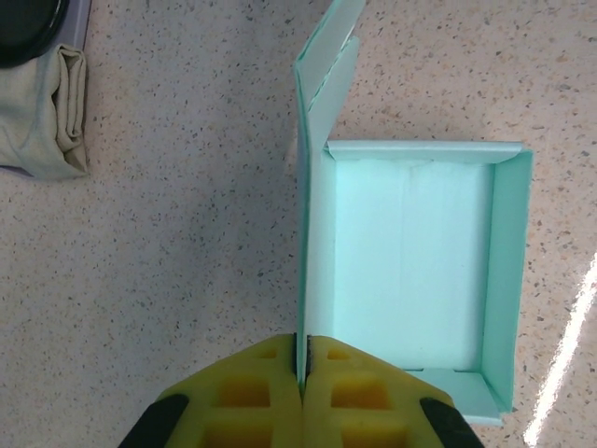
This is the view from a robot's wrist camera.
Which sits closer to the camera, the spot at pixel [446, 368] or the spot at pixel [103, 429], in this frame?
The spot at pixel [446, 368]
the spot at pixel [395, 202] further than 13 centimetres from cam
Yes
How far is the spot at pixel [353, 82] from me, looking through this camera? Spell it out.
Twenty-five centimetres
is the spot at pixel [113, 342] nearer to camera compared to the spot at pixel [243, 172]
No
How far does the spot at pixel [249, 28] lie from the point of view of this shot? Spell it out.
Twenty-seven centimetres
